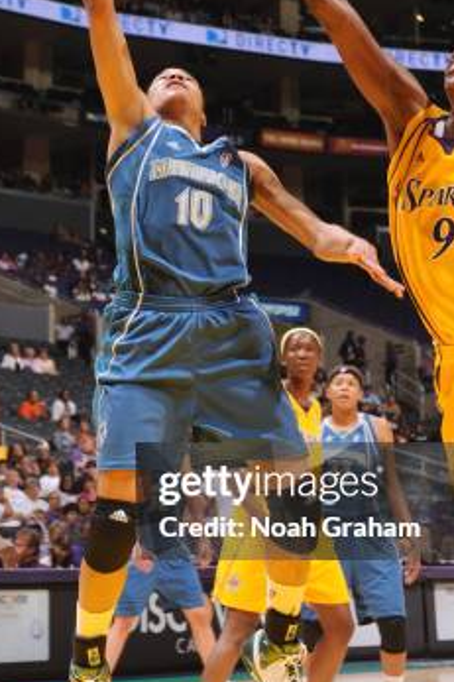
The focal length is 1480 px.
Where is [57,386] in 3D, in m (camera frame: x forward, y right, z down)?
(25.66, -2.93, 0.78)

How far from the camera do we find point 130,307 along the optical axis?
17.6ft

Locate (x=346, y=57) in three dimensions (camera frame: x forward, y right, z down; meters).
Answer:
(5.15, 0.42, -0.99)

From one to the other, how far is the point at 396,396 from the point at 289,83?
12.8 metres

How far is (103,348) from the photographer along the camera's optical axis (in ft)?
17.6

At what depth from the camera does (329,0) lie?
5.13 meters

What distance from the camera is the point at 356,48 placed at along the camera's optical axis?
508cm

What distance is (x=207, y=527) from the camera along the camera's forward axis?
1350cm

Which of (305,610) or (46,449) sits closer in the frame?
(305,610)

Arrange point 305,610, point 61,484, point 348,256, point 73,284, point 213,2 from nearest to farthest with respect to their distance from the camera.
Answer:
point 348,256, point 305,610, point 61,484, point 73,284, point 213,2

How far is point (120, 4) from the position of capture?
3579 cm

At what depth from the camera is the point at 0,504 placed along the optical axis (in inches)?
695

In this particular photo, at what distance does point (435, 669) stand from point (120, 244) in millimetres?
11913

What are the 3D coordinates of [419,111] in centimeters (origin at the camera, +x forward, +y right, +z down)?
(517, 68, -81)

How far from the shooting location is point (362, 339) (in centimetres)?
3257

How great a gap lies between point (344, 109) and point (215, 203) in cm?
3612

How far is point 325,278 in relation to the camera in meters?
38.0

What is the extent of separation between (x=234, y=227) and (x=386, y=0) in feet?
115

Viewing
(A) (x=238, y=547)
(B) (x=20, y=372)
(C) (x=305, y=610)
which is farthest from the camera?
(B) (x=20, y=372)

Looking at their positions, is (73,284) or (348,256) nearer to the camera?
(348,256)

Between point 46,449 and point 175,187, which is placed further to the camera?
point 46,449

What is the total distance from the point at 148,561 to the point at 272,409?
5.48 metres

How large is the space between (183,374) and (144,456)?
325 mm
